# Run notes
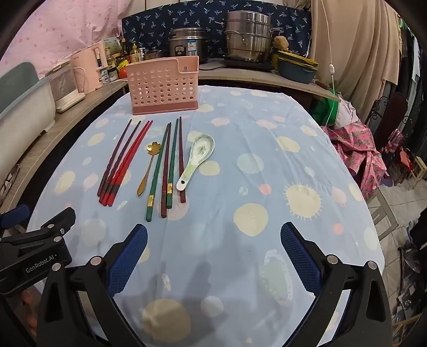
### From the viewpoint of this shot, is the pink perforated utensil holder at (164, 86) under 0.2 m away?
No

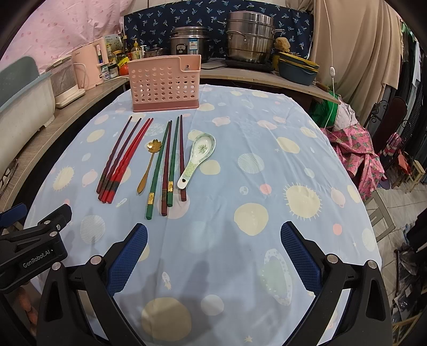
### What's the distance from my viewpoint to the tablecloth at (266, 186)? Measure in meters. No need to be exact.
0.25 m

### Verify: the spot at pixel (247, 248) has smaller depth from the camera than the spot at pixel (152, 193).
Yes

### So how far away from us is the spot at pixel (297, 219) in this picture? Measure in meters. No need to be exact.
0.21 m

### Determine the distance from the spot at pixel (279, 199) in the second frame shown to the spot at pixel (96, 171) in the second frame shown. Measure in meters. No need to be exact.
0.32 m

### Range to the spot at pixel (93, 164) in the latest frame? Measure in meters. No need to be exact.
0.26 m

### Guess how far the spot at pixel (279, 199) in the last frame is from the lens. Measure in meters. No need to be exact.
0.23 m

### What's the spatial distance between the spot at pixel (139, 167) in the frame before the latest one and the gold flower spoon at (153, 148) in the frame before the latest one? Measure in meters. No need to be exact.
0.05 m

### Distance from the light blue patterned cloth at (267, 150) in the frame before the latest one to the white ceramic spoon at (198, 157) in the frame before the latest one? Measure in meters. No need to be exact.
0.13 m

